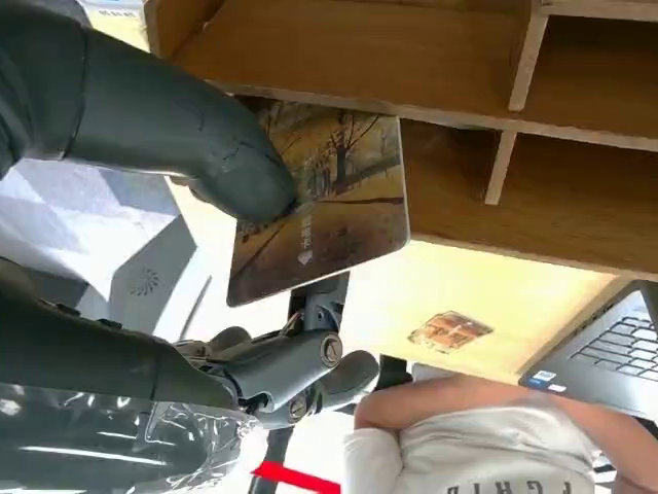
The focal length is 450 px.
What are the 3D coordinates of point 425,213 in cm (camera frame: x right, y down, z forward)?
(3.3, -1.1, 15.5)

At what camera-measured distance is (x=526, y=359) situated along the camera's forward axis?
50.2cm

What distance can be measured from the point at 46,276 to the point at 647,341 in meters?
3.562

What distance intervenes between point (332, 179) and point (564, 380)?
0.478 metres

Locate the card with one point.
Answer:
[327, 211]

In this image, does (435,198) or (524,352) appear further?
(524,352)

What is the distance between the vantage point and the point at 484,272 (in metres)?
0.380

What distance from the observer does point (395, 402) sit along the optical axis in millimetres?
842

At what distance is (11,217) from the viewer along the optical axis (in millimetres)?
2436

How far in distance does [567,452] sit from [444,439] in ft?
0.611

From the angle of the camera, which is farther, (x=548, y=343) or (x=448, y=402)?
(x=448, y=402)

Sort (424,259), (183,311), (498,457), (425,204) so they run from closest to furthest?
1. (425,204)
2. (424,259)
3. (498,457)
4. (183,311)

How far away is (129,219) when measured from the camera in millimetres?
2079

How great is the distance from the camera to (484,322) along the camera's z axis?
456mm

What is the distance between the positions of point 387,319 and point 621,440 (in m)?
0.507

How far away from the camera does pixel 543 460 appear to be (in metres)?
0.706

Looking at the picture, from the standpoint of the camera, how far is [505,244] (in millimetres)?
147

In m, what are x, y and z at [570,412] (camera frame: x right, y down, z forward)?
(0.393, 0.271, 0.751)
